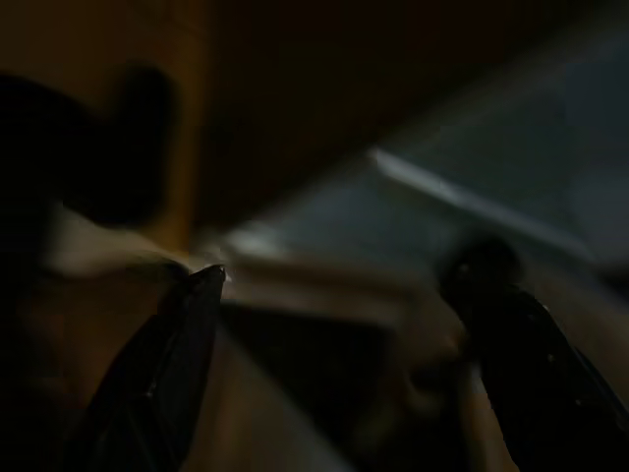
<question>how far away is pixel column 169, row 411 from the camera in this shot
(in centimeters) Digits only.</question>
<answer>7</answer>
<question>From the camera's point of view, which is nearer: pixel column 193, row 300 or pixel column 130, row 423?</question>
<answer>pixel column 130, row 423</answer>
<question>How much is the distance from pixel column 130, row 423 to pixel column 193, row 300 (centimeters)? Digits only.</question>
<answer>3</answer>
<question>Pixel column 192, row 425 — depth (centimeters)? Digits only.</question>
<answer>8</answer>
<question>Please tell me the depth of pixel column 189, row 397 as seen from the camera. (in centimeters) Digits only.</question>
<answer>8</answer>
<question>Guess how far pixel column 530, row 296 is from the lens. (in centimeters) Digits only.</question>
<answer>9</answer>
<question>Please compute the straight-line distance between pixel column 192, row 425 and pixel column 530, row 296. (in centimeters) Digits only.</question>
<answer>8</answer>
<question>please estimate depth for pixel column 158, row 384
(in centimeters) Digits only.</question>
<answer>7</answer>
